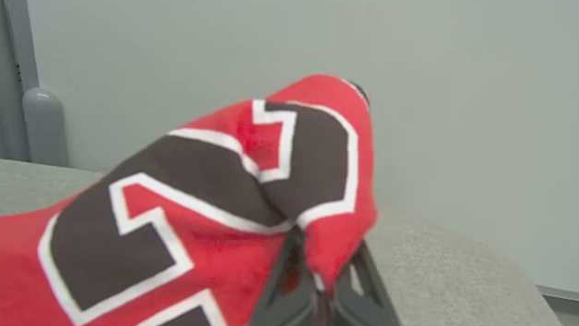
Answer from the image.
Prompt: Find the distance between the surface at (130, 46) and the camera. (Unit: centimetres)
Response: 48.5cm

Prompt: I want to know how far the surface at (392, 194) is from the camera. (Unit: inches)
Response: 23.7in

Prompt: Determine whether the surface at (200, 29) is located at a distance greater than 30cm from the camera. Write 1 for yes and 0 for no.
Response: 1

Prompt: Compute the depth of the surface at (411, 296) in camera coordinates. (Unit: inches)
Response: 9.0in

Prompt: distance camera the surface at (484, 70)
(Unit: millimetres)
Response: 490mm

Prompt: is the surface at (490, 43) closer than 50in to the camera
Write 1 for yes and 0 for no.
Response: 1

